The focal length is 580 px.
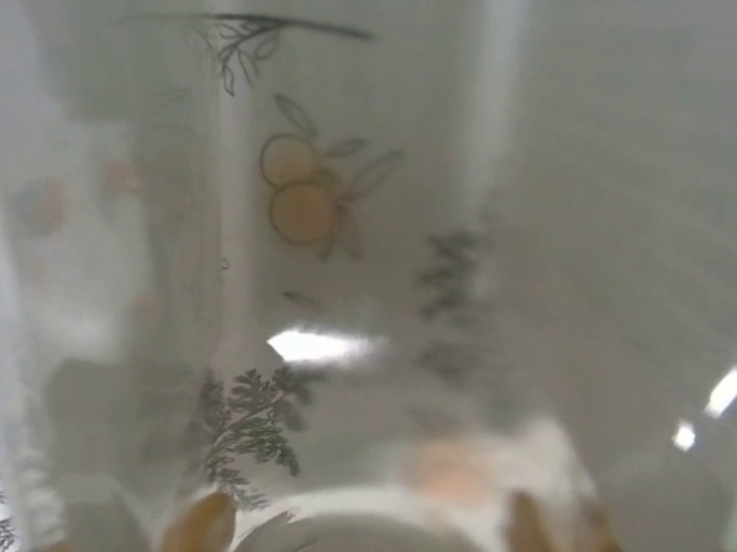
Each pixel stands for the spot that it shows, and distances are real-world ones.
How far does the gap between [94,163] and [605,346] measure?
0.283 feet

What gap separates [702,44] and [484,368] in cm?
5.8

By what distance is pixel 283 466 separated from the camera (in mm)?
102

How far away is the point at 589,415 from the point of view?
4.16 inches

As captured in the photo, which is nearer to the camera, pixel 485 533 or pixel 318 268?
pixel 318 268

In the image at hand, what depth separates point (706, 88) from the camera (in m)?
0.085

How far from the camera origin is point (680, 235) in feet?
0.309

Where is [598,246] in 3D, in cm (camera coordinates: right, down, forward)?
(3.7, -0.5, 9.3)

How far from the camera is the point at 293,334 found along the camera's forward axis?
0.302ft

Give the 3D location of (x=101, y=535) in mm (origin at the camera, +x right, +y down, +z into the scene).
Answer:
(-48, 46, 99)

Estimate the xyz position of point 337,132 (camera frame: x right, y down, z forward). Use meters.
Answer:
(-0.004, -0.020, 0.081)

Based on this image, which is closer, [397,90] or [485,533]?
[397,90]

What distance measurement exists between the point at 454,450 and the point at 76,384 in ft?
0.216

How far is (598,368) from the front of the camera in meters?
0.102

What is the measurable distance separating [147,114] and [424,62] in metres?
0.038

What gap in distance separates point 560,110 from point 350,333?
0.046 m

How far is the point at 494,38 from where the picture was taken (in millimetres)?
79

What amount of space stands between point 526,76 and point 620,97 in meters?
0.015

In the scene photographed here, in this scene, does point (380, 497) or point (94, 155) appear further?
point (380, 497)

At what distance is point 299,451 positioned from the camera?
3.97 inches

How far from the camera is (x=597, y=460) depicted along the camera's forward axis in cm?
11.0
